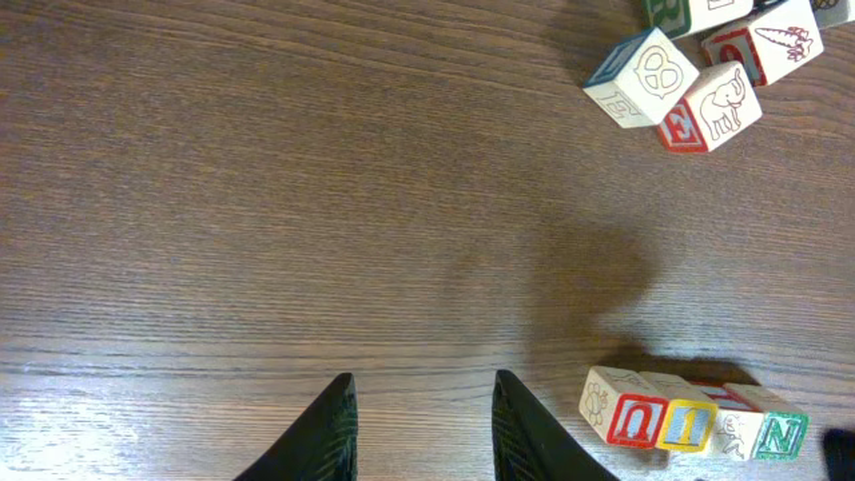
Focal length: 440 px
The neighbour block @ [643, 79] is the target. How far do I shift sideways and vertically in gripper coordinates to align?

Right: 9.5 cm and up: 5.3 cm.

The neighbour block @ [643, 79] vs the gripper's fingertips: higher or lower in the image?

Higher.

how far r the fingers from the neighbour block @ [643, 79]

Approximately 17.0 cm.

